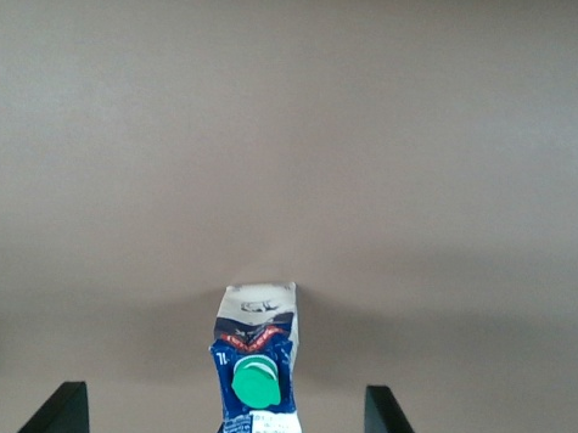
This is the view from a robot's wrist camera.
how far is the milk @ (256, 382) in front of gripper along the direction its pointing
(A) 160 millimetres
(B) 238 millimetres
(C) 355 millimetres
A
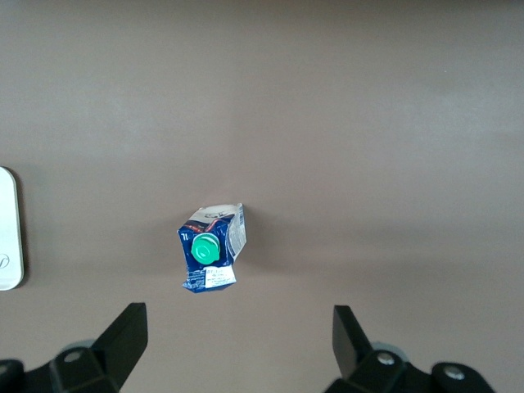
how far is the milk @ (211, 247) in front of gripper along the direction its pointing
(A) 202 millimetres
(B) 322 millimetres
A
